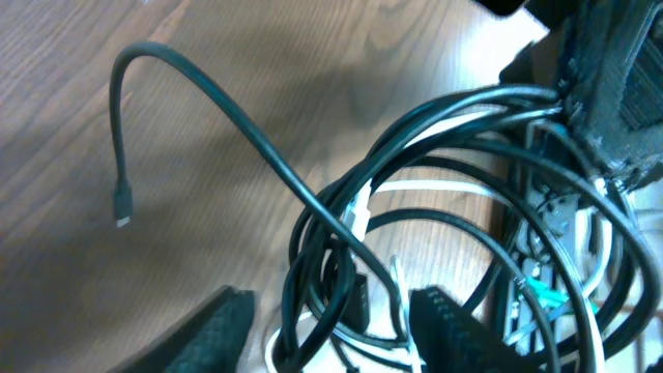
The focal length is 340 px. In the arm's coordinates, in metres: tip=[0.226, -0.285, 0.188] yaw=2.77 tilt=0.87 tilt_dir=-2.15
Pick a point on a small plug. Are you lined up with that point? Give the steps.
Small plug: at (122, 200)
Going straight down, the gripper lands at: (273, 318)
Gap right in the picture ≈ -0.128 m
Gap up in the picture ≈ 0.085 m
Picture right, in the arm's axes = (cos(yaw), sin(yaw)) = (cos(2.77), sin(2.77)) = (-0.932, 0.363)
Picture up, in the arm's axes = (-sin(yaw), cos(yaw)) = (-0.363, -0.932)
Move = gap right × picture right + gap up × picture up = -0.128 × (-0.932, 0.363) + 0.085 × (-0.363, -0.932) = (0.088, -0.126) m
New position = tip + move = (0.226, -0.285) + (0.088, -0.126) = (0.314, -0.411) m
Distance to move = √(0.088² + (-0.126)²) = 0.154 m
Lined up (within 0.02 m)? 0.154 ≥ 0.02, so no
